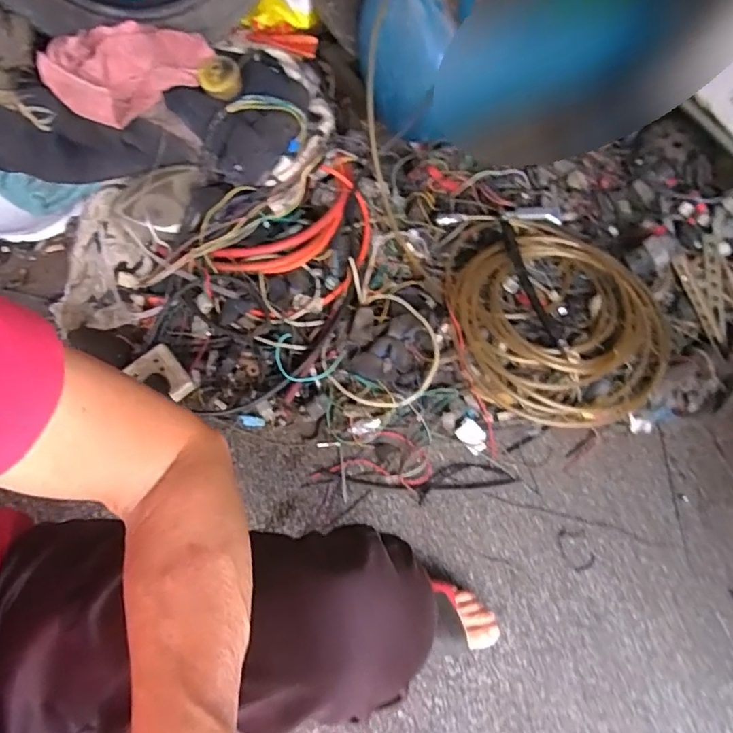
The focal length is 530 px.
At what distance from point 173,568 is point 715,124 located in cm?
111.6

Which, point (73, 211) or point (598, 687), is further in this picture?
point (73, 211)

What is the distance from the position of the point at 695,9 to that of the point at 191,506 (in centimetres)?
111.6

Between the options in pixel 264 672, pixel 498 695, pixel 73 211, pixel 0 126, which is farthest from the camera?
pixel 73 211

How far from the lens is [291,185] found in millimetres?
907

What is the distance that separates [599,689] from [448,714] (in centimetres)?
19.3

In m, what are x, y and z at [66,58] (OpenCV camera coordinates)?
(-0.447, -0.458, 0.796)

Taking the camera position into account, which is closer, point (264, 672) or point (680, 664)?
point (264, 672)

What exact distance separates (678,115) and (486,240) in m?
0.502

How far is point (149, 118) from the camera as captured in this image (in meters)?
0.877

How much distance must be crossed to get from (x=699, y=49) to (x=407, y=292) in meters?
0.673

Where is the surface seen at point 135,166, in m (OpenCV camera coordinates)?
(-0.374, -0.325, 0.867)

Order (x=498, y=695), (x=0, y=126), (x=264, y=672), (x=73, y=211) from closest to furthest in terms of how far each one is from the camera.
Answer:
(x=264, y=672) < (x=498, y=695) < (x=0, y=126) < (x=73, y=211)

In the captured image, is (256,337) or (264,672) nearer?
(264,672)

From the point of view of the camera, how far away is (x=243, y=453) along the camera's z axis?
0.793 m

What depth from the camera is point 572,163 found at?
1.061 m

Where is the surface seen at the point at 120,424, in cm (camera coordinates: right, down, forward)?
(-12.1, 2.9, 26.2)

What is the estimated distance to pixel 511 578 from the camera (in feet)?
2.363

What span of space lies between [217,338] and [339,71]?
79.8 cm

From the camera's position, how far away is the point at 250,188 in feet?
2.898

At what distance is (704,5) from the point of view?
887mm

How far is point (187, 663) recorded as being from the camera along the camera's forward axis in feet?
0.767

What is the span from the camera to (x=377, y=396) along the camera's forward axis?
819mm
